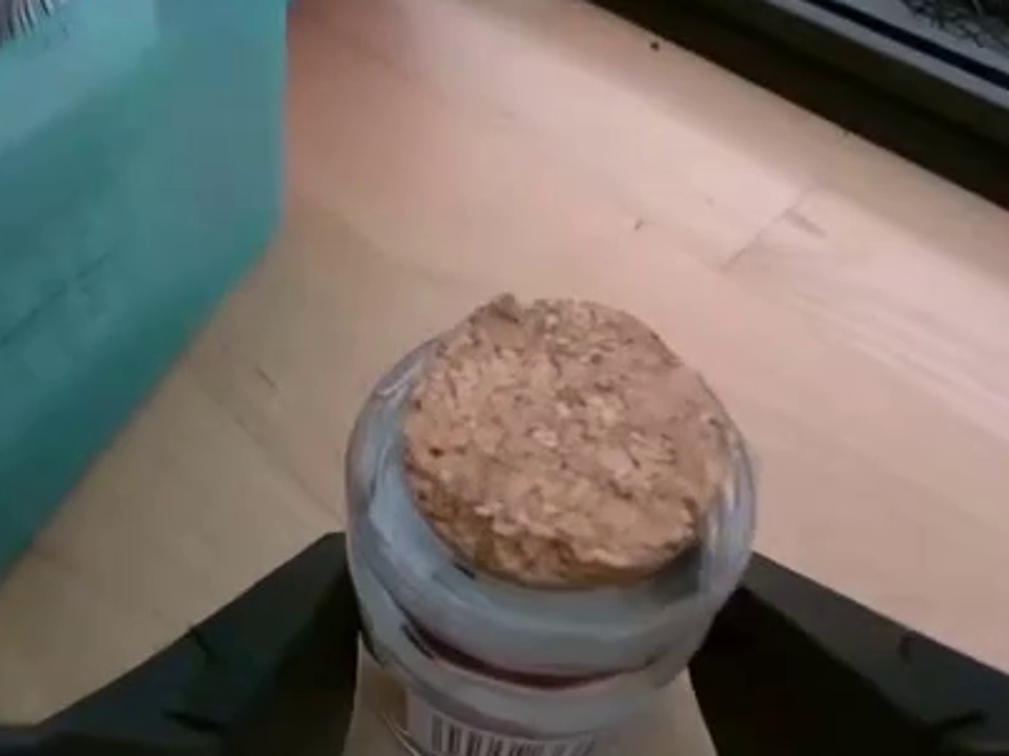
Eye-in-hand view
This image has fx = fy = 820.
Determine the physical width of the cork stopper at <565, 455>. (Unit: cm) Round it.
Just about 3cm.

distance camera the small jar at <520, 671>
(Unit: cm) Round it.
Looks like 7cm.

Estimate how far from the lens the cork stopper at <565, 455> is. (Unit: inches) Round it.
Roughly 3in.

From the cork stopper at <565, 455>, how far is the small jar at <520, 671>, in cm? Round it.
Just about 2cm.

